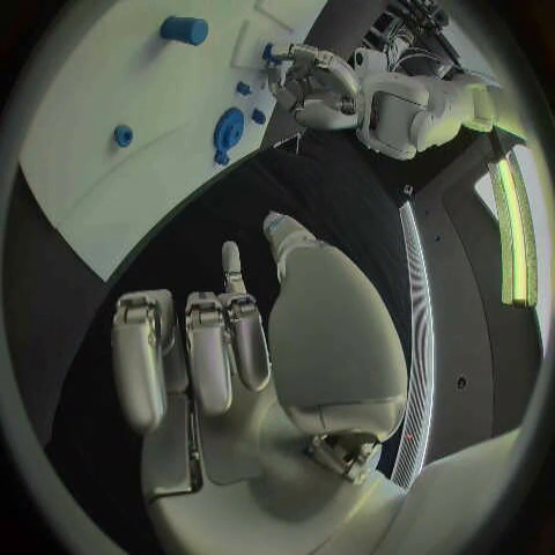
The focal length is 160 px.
Prompt: depth of the spot at pixel column 365, row 215
Reply in plain English.
Response: Maybe 1.27 m.

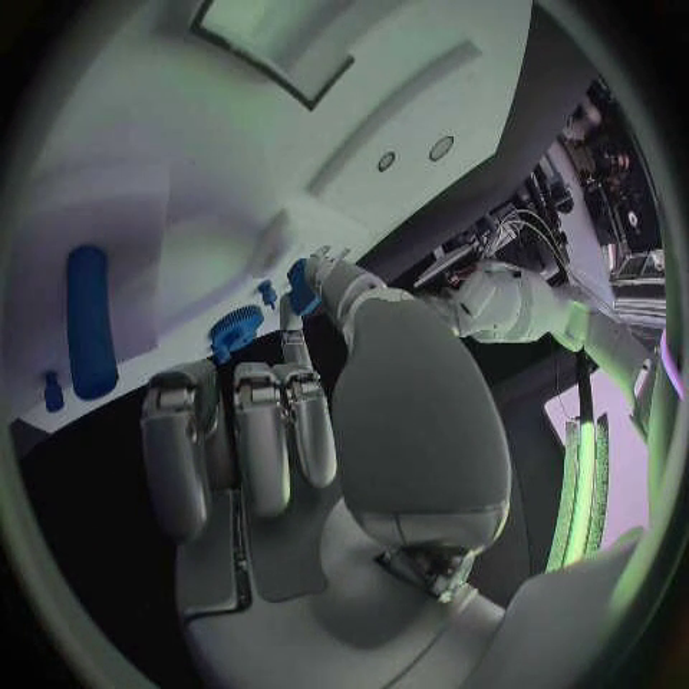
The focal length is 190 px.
Prompt: depth of the spot at pixel column 346, row 155
Reply in plain English.
Response: Maybe 0.08 m.

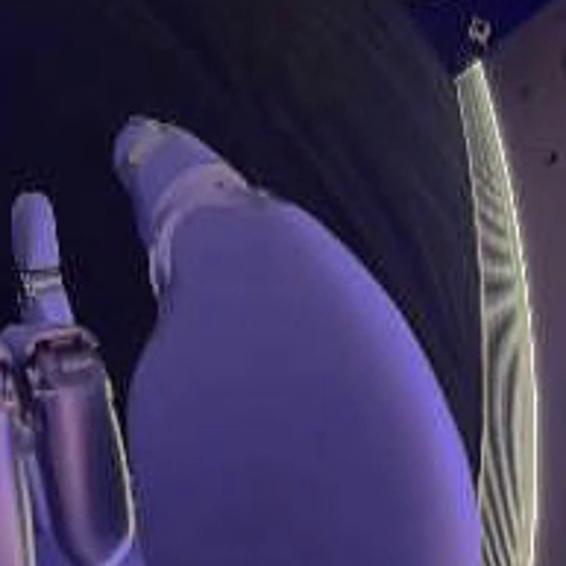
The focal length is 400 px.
Prompt: depth of the spot at pixel column 171, row 54
Reply in plain English.
Response: Maybe 0.83 m.

